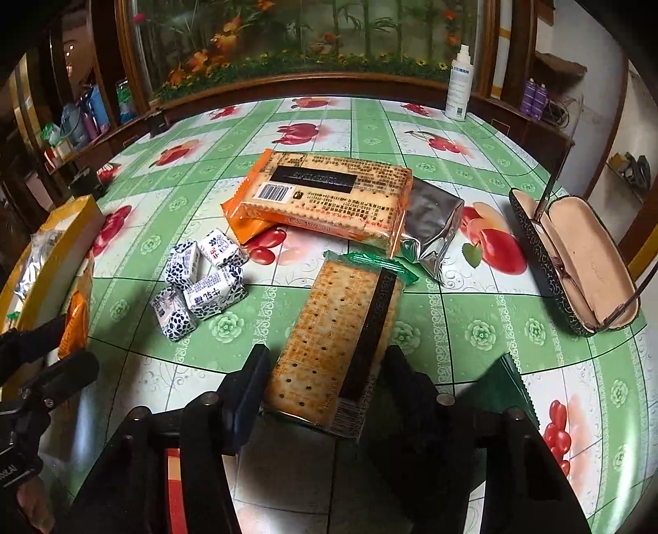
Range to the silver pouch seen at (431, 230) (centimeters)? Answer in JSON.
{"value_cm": 15.1}

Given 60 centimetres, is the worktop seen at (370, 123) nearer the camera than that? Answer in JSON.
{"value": true}

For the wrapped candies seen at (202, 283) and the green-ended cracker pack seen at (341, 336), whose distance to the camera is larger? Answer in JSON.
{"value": "wrapped candies"}

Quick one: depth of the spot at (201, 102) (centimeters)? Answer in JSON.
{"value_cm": 90.0}

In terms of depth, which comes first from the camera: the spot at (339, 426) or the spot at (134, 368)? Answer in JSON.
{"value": "spot at (339, 426)"}

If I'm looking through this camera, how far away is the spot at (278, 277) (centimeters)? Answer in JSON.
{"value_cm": 16.0}

